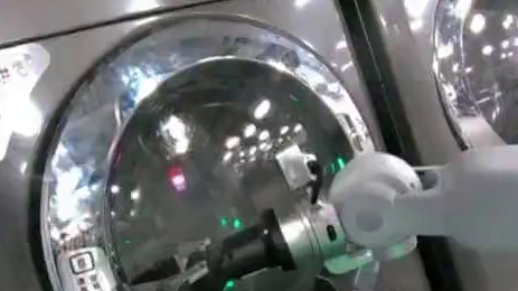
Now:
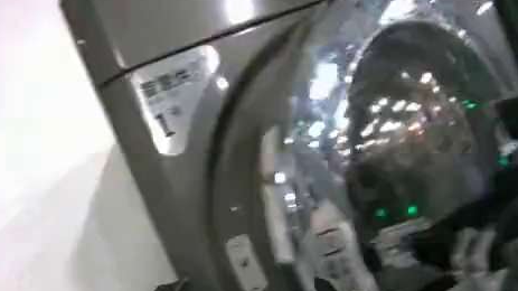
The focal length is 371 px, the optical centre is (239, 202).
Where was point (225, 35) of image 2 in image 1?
[60, 36]
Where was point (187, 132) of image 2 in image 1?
[8, 139]
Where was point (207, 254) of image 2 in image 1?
[29, 271]
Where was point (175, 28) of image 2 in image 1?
out of view
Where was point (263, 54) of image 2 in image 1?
[103, 60]
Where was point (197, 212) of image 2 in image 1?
[18, 225]
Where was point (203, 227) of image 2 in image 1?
[24, 242]
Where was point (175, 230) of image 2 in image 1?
out of view
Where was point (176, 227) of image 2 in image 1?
out of view
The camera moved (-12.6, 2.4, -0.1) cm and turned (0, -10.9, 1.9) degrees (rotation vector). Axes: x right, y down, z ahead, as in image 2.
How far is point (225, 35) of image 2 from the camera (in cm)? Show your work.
Match in image 1: (60, 36)
Lens distortion: small
Without the rotation = (60, 36) rotated by (0, 10.9, -1.9) degrees = (136, 52)
Disparity in x = 136 - 225 = -89 px
Pixels from centre = 136 - 239 = -103 px
Depth = (focal length × move right - pixels from centre × move ahead) / disparity = (371 × (-12.6) - (-103) × (-0.1)) / (-89) = (-4674.6 - 10.3) / (-89) = -4684.9 / (-89) = 52.6 cm
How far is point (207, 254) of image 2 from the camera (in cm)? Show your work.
Match in image 1: (29, 271)
Lens distortion: small
Without the rotation = (29, 271) rotated by (0, 10.9, -1.9) degrees = (116, 271)
Disparity in x = 116 - 207 = -91 px
Pixels from centre = 116 - 239 = -123 px
Depth = (focal length × move right - pixels from centre × move ahead) / disparity = (371 × (-12.6) - (-123) × (-0.1)) / (-91) = (-4674.6 - 12.3) / (-91) = -4686.9 / (-91) = 51.5 cm
